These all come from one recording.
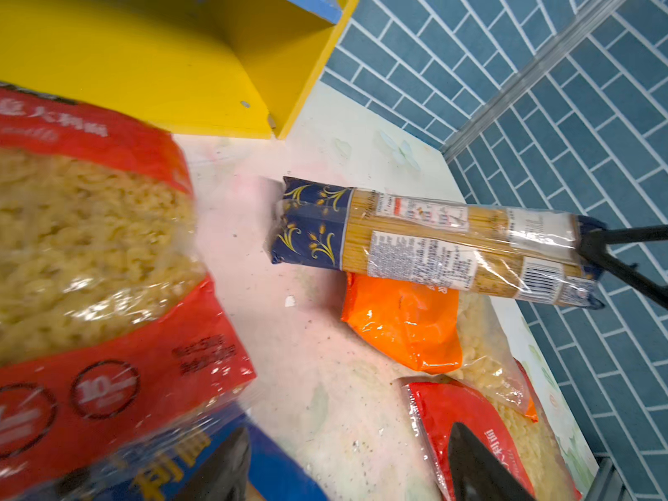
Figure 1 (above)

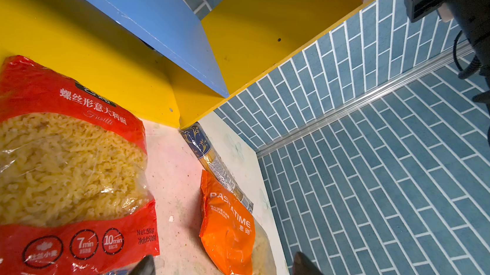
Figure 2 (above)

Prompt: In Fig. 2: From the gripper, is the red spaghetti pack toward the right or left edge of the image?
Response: Left.

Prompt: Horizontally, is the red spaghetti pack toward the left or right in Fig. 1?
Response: Left.

